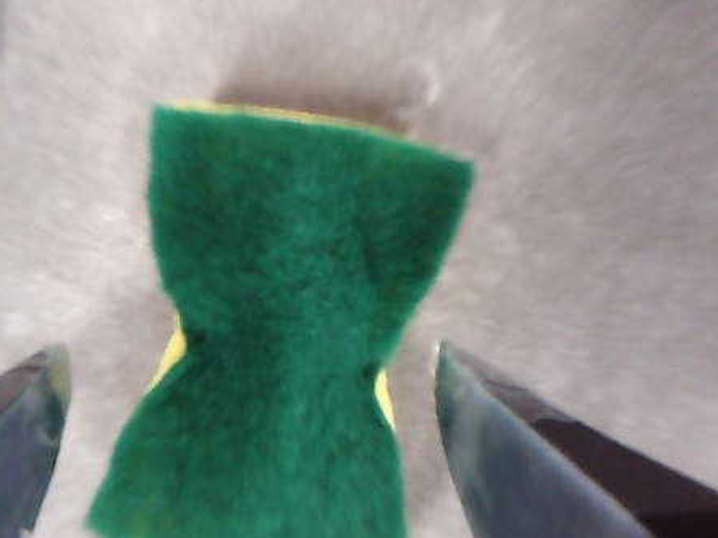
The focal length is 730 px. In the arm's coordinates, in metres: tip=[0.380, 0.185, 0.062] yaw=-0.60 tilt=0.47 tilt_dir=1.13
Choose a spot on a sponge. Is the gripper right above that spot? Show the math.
Sponge: pixel (303, 230)
Going straight down, the gripper lands at: (259, 352)
Error right in the image ≈ 0.009 m
Error up in the image ≈ 0.026 m
Image right, in the arm's axes = (cos(yaw), sin(yaw)) = (cos(-0.60), sin(-0.60)) = (0.825, -0.565)
Image up, in the arm's axes = (-sin(yaw), cos(yaw)) = (0.565, 0.825)
Move = error right × image right + error up × image up = 0.009 × (0.825, -0.565) + 0.026 × (0.565, 0.825) = (0.022, 0.016) m
New position = tip + move = (0.380, 0.185) + (0.022, 0.016) = (0.402, 0.201) m
Distance to move = √(0.022² + 0.016²) = 0.027 m
Lined up (within 0.02 m)? 0.027 ≥ 0.02, so no
